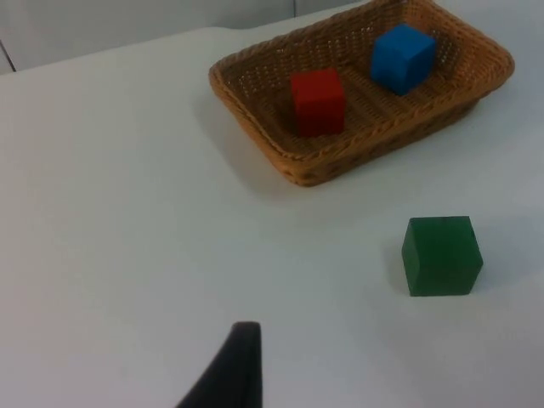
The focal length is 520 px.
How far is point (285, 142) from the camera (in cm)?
56.7
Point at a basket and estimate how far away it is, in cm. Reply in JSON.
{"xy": [340, 162], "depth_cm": 51.4}
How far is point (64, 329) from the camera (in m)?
0.444
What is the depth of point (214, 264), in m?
0.480
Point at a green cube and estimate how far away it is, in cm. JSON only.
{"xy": [440, 257], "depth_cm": 41.9}
